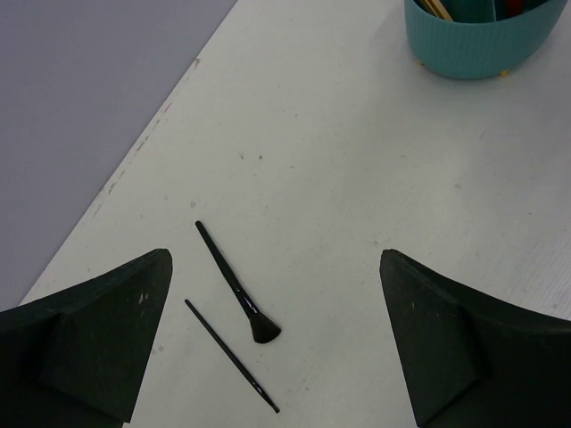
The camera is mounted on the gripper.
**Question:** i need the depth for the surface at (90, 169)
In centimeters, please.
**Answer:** 49.2 cm

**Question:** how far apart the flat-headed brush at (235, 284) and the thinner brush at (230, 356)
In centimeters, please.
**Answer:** 7.6 cm

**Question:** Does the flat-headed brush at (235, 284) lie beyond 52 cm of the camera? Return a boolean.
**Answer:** False

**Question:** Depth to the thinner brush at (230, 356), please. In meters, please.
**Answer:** 0.375 m

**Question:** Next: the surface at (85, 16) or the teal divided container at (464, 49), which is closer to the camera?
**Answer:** The teal divided container at (464, 49)

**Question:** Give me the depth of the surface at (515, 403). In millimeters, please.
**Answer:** 65 mm

